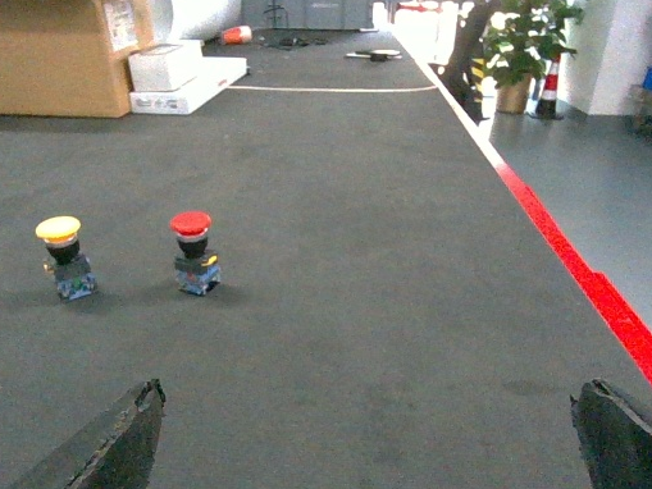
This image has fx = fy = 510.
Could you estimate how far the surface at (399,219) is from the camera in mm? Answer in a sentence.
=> The depth is 720mm.
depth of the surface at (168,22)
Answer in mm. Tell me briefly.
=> 1722mm, roughly.
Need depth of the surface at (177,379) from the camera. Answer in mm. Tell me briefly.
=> 414mm or so.
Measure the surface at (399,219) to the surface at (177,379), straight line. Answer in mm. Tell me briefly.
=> About 405mm apart.
